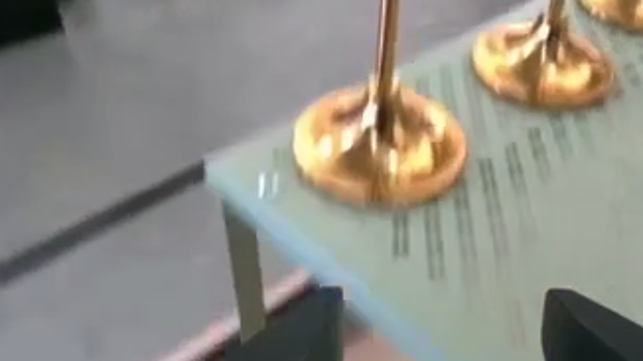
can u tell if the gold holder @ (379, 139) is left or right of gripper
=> Left.
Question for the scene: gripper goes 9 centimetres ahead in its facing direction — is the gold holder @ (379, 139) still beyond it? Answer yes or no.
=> Yes.
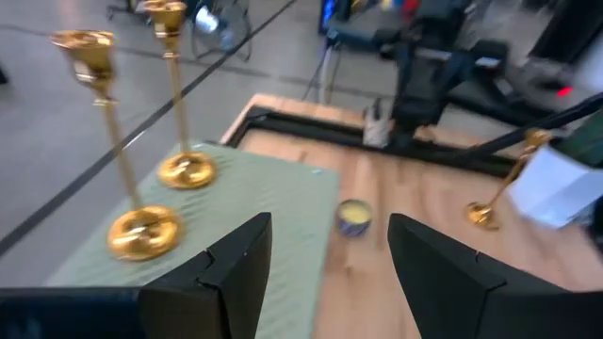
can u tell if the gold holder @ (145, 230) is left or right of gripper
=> Left.
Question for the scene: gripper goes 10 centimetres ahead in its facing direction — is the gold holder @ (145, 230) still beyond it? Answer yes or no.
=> Yes.
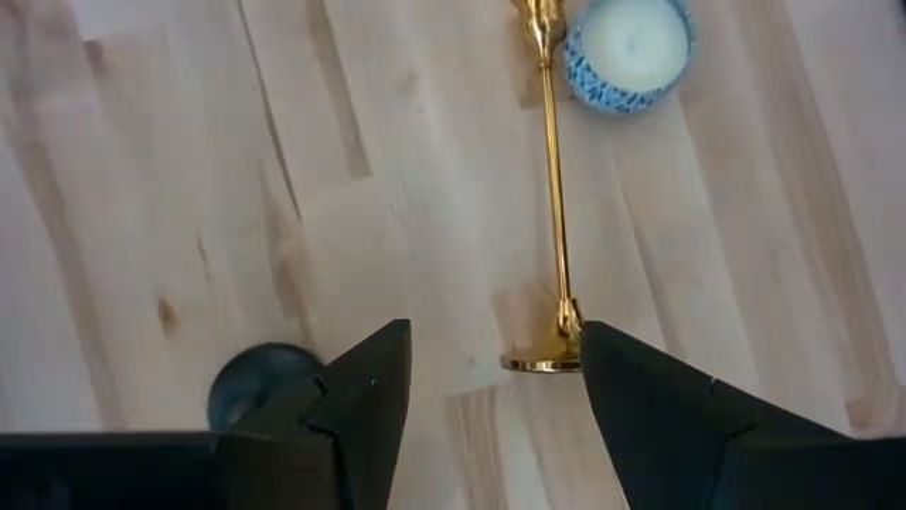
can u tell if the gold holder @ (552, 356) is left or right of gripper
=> Right.
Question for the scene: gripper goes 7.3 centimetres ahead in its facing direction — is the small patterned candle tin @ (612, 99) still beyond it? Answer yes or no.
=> Yes.
